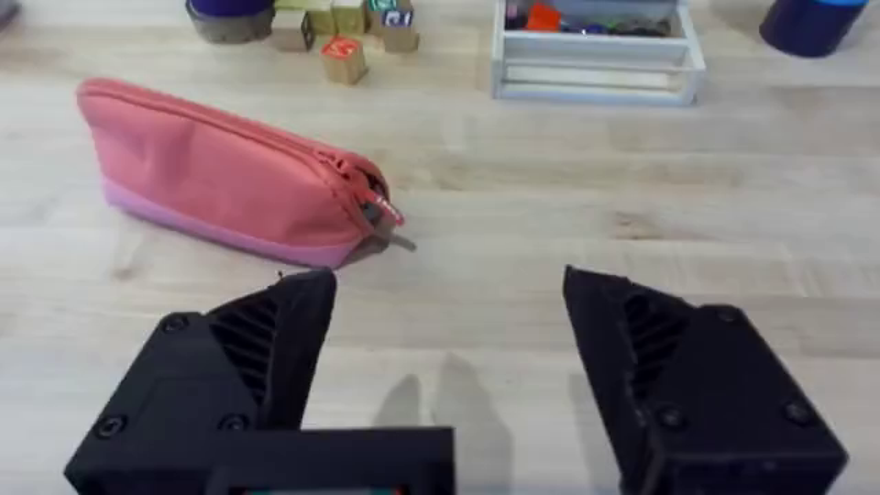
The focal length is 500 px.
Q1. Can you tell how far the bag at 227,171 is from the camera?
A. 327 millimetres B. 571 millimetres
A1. A

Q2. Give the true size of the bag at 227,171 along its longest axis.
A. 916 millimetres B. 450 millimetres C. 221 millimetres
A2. C

